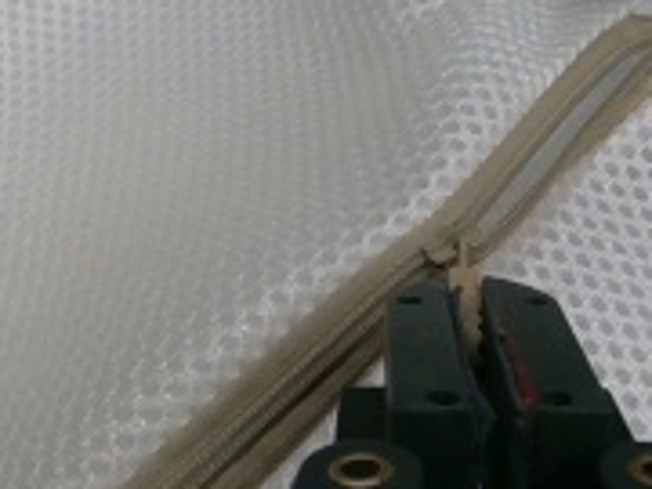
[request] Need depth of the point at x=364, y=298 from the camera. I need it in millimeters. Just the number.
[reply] 122
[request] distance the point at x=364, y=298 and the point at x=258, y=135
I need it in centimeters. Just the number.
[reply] 7.4
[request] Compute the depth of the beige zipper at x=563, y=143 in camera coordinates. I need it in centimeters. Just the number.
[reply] 14.1
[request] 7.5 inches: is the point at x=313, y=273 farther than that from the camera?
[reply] no
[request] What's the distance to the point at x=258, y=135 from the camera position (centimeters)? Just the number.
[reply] 18.5
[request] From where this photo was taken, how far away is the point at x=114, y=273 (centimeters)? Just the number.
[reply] 16.6
